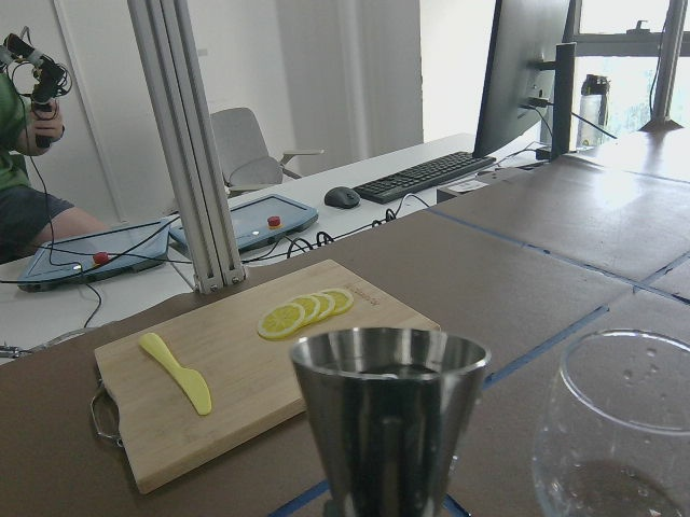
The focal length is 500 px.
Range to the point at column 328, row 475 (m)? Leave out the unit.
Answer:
0.185
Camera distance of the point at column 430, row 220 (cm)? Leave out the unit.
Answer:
87.4
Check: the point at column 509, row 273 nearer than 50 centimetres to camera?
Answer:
no
